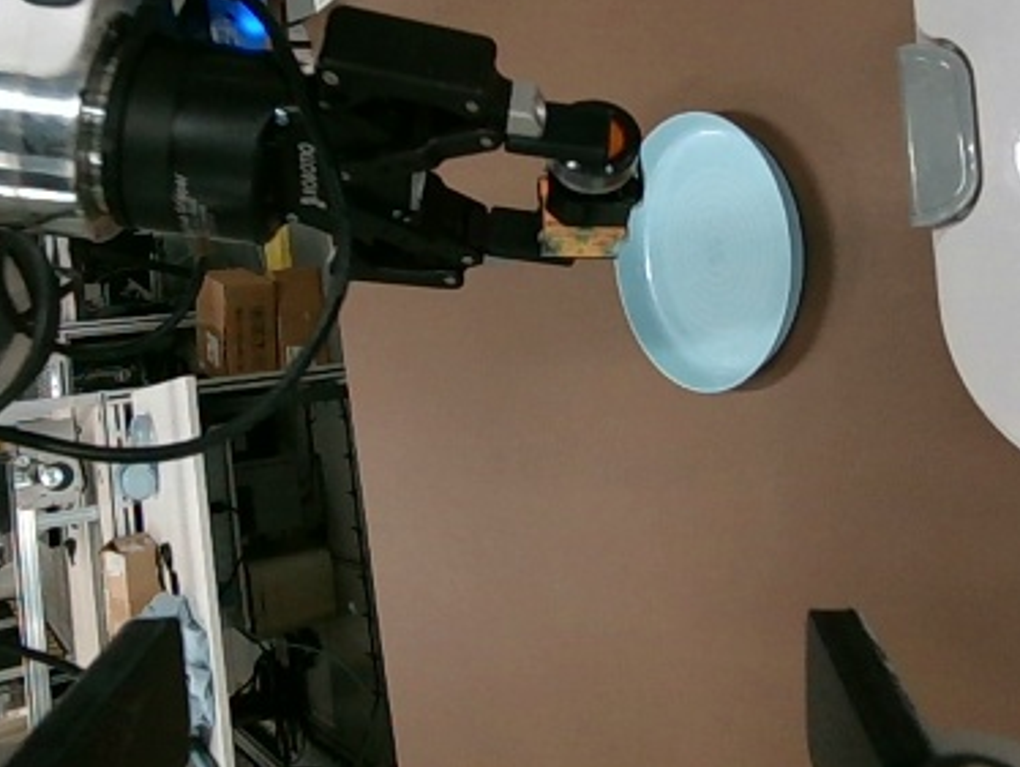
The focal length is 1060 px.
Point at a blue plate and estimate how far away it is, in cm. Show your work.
Pixel: (707, 266)
Edges: (683, 385), (743, 133)
Span in the image = sqrt((743 - 683)^2 + (385 - 133)^2) = 259 px
Real span: about 17.7 cm
Distance = focal length * real span / span in the image = 1060 * 17.7 / 259 = 72.4 cm
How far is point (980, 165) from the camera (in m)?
0.354
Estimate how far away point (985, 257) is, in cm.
35.3
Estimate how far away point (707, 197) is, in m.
0.697
